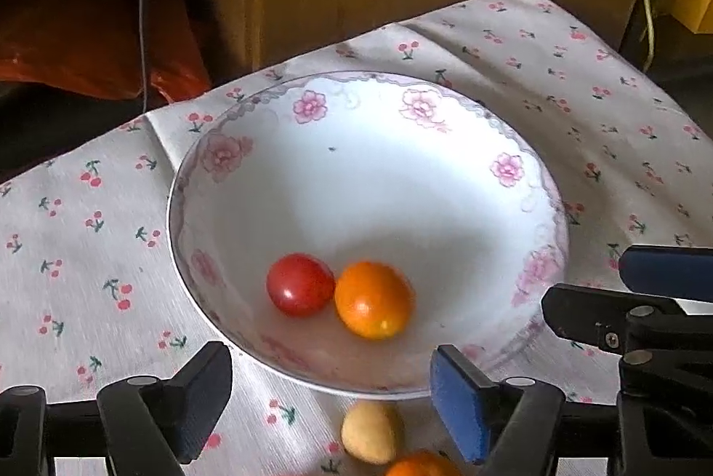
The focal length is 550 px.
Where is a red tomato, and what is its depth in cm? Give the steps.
Pixel: (301, 285)
Endpoints: (276, 261), (322, 307)
Span in pixels = √((322 − 276)² + (307 − 261)²) = 65 px
Physical span ≈ 2.6 cm
Distance = focal length × physical span ÷ span in pixels = 550 × 2.6 ÷ 65 = 22.0 cm
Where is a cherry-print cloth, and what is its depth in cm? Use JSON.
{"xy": [46, 282], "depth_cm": 23.9}
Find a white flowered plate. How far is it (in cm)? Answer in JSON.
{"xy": [345, 167], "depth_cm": 28.3}
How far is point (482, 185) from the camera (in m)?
0.271
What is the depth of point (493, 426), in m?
0.098
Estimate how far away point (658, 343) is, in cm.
10.8
